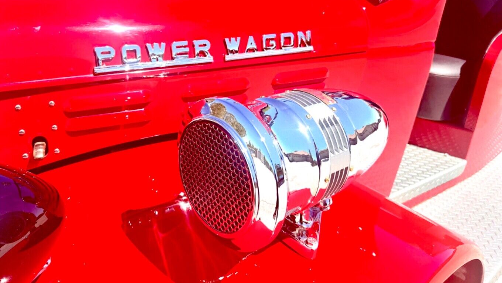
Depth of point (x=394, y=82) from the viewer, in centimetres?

Estimated at 163.9 centimetres.

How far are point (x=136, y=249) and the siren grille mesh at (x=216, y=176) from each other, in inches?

About 9.3 inches.

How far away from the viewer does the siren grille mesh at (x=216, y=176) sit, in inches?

Close to 39.9 inches.

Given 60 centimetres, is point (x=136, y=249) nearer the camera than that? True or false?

False

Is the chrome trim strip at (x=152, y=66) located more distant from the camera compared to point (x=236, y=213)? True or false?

True

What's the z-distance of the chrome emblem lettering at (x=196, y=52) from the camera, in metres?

Maybe 1.256 metres.

